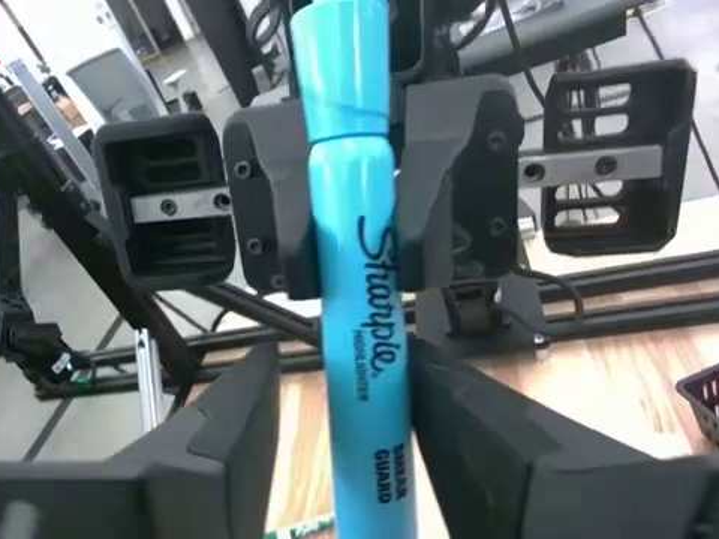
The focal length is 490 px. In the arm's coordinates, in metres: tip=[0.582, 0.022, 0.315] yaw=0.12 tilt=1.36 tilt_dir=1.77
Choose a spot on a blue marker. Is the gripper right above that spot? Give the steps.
Blue marker: at (339, 27)
Going straight down, the gripper lands at: (342, 353)
Offset right in the picture ≈ 0.018 m
Offset up in the picture ≈ 0.018 m
Picture right, in the arm's axes = (cos(yaw), sin(yaw)) = (cos(0.12), sin(0.12)) = (0.993, 0.120)
Picture up, in the arm's axes = (-sin(yaw), cos(yaw)) = (-0.120, 0.993)
Move = offset right × picture right + offset up × picture up = 0.018 × (0.993, 0.120) + 0.018 × (-0.120, 0.993) = (0.016, 0.020) m
New position = tip + move = (0.582, 0.022) + (0.016, 0.020) = (0.598, 0.042) m
Distance to move = √(0.016² + 0.020²) = 0.026 m
Lined up (within 0.02 m)? 0.026 ≥ 0.02, so no
